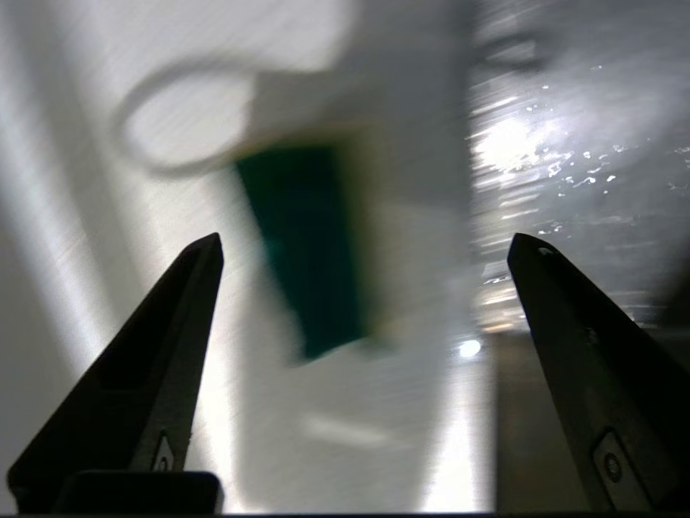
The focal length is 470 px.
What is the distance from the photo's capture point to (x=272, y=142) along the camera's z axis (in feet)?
0.617

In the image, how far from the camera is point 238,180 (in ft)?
0.641

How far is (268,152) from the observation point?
19.0 cm

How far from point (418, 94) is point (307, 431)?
18.0 centimetres

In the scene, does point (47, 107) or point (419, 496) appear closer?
point (47, 107)

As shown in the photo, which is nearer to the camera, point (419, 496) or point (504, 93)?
point (504, 93)

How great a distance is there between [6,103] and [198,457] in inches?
8.19

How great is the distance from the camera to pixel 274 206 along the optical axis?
200mm

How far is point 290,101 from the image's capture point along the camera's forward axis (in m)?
0.182

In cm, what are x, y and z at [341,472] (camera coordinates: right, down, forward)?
(-0.2, 12.2, 26.5)

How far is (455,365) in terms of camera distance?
0.756 feet

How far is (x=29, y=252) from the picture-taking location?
191 millimetres

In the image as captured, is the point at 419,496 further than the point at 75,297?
Yes

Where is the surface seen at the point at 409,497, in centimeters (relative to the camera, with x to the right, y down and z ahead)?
(3.7, 13.8, 26.9)

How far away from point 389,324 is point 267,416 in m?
0.089

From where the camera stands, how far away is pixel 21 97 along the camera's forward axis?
0.181 m

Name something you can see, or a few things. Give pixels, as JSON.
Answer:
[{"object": "sponge", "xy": [309, 244]}]

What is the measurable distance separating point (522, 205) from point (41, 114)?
0.201m
